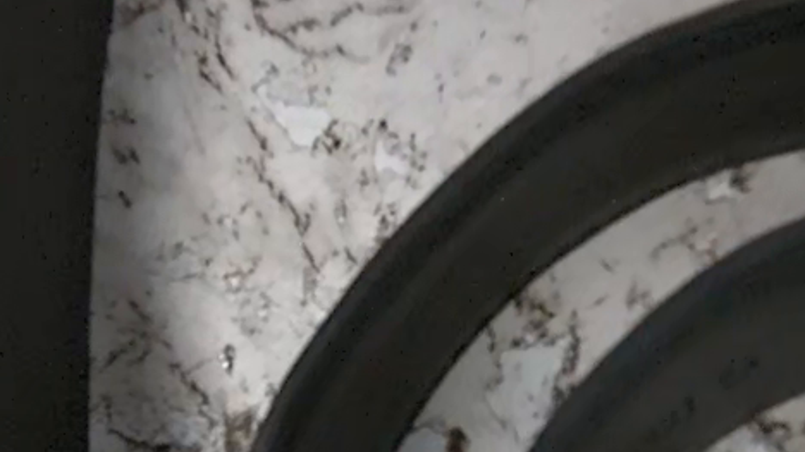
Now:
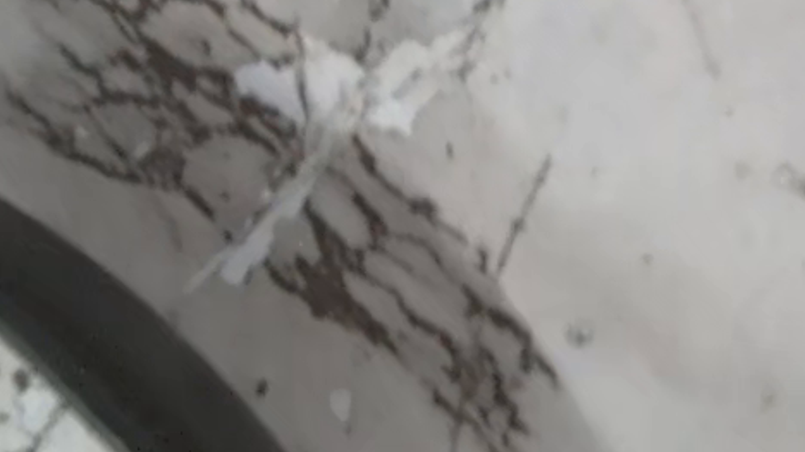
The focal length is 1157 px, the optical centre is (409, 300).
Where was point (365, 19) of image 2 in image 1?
out of view
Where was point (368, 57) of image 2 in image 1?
out of view
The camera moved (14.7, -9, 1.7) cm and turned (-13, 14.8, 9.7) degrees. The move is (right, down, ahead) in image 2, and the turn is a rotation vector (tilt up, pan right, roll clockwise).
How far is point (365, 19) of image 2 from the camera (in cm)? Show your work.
In image 1: out of view, so can't triangulate
Depth by eye ~ 11.4 cm
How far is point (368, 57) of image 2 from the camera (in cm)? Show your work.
In image 1: out of view, so can't triangulate
Depth by eye ~ 11.4 cm
